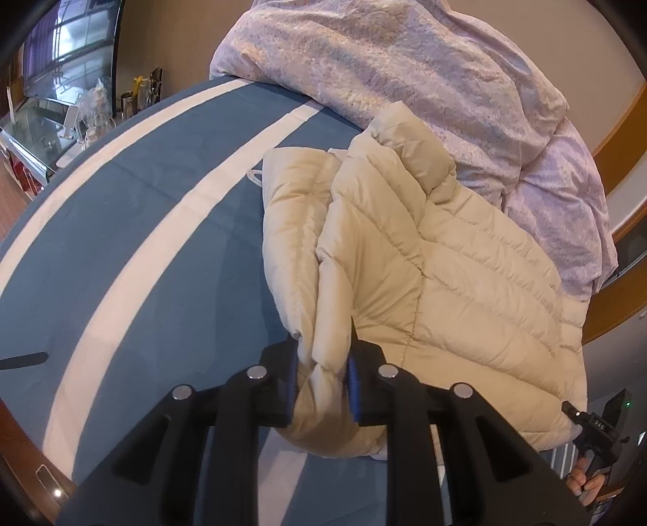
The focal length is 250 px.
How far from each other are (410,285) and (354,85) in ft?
1.104

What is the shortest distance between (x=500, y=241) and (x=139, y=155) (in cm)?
36.9

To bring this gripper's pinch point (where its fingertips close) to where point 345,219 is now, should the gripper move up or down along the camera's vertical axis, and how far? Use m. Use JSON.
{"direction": "up", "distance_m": 0.059}

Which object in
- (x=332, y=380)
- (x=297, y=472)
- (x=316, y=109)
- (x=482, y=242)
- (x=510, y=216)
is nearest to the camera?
(x=332, y=380)

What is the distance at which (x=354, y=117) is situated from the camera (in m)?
0.347

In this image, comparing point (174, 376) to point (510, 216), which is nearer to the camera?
point (174, 376)

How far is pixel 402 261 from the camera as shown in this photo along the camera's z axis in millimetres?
174

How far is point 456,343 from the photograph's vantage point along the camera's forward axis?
16.0 centimetres

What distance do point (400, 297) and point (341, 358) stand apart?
0.287ft

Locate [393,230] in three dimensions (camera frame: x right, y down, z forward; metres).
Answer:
(0.049, -0.023, 0.168)

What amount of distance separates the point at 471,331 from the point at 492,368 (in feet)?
0.129

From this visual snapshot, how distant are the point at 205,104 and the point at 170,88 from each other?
1.718ft

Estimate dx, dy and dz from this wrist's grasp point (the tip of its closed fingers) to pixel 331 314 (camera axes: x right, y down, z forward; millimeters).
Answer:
(4, -14, -29)

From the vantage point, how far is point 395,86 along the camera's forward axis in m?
0.314

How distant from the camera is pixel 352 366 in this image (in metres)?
0.085

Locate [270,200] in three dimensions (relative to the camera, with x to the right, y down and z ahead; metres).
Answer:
(-0.032, -0.040, 0.150)

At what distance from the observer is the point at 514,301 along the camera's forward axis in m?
0.175

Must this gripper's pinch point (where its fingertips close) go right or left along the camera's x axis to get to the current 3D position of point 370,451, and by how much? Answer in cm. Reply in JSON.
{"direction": "right", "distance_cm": 2.8}

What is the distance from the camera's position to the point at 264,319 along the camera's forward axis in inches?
6.17

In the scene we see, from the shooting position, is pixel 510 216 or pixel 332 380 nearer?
pixel 332 380

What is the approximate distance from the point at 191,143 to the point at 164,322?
18.3cm

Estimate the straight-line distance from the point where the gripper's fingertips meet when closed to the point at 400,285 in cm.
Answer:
6.9

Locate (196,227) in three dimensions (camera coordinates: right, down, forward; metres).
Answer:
(-0.094, -0.028, 0.168)

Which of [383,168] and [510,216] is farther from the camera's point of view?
[510,216]

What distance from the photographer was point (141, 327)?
11.9cm

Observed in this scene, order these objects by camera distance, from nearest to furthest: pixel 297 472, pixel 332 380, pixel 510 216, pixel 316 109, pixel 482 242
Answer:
pixel 332 380
pixel 297 472
pixel 482 242
pixel 316 109
pixel 510 216
